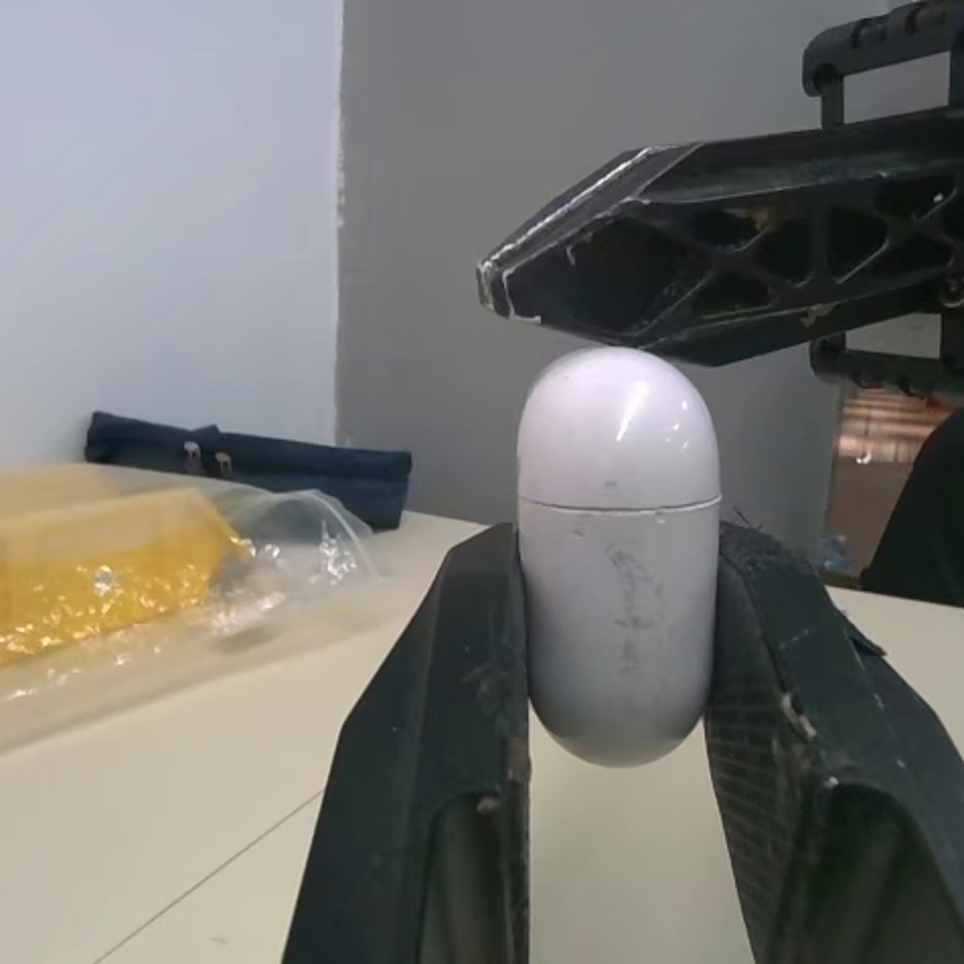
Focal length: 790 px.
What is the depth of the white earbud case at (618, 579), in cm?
8.0
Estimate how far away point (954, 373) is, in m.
0.138
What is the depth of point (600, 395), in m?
0.077
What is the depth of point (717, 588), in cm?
8.1
